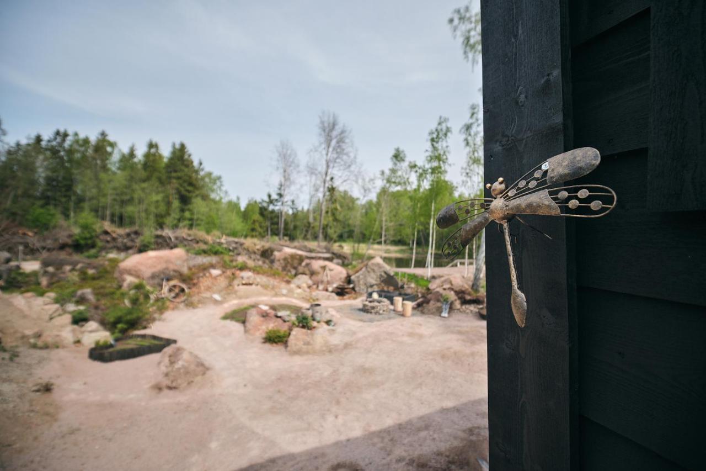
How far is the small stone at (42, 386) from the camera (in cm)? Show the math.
Opposite edges: (31, 388), (53, 387)
Physical span ≈ 32.1 cm
Span in pixels = sqrt((53 - 31)^2 + (388 - 387)^2) = 22 px
Focal length ≈ 310 px
Depth = focal length * physical span / span in pixels = 310 * 32.1 / 22 = 452.3 cm
